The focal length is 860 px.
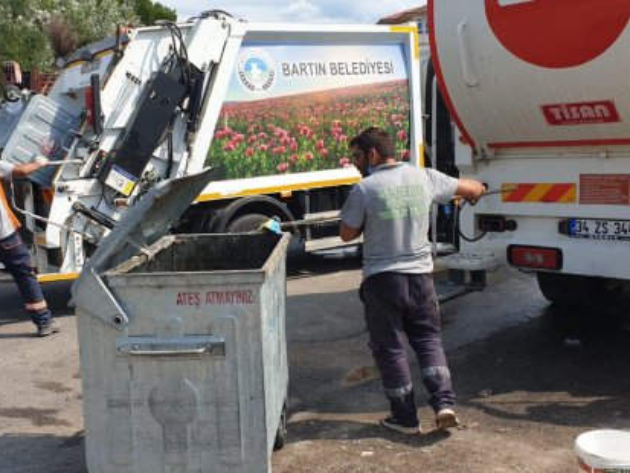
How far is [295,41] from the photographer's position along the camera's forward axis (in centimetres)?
822

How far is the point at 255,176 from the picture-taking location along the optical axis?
319 inches

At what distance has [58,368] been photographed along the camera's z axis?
5618 millimetres

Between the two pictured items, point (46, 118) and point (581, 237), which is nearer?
point (581, 237)

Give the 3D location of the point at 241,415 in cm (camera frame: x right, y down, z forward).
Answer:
(-28, 69, 330)

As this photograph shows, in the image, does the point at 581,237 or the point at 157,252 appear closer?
the point at 157,252

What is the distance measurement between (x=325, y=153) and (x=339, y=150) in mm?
174

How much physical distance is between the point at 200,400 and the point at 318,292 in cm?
466

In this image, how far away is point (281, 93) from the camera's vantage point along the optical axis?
8.21 m

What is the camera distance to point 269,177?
26.9 feet

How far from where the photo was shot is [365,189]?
418 centimetres

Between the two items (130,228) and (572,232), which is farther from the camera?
(572,232)

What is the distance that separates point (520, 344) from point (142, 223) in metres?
3.14

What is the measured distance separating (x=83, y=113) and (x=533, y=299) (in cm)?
415

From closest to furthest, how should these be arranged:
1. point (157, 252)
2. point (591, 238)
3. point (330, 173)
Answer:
point (157, 252) < point (591, 238) < point (330, 173)

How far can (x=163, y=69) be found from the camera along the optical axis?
7319 mm

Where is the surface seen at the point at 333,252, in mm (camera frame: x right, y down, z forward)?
(211, 188, 10073)

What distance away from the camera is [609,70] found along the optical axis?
15.8ft

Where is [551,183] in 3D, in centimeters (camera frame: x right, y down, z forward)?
(149, -33, 552)

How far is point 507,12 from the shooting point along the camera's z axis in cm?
518

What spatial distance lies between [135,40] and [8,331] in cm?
265

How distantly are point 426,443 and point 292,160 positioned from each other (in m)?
4.67

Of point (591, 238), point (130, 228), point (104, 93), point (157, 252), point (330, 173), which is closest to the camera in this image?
point (130, 228)
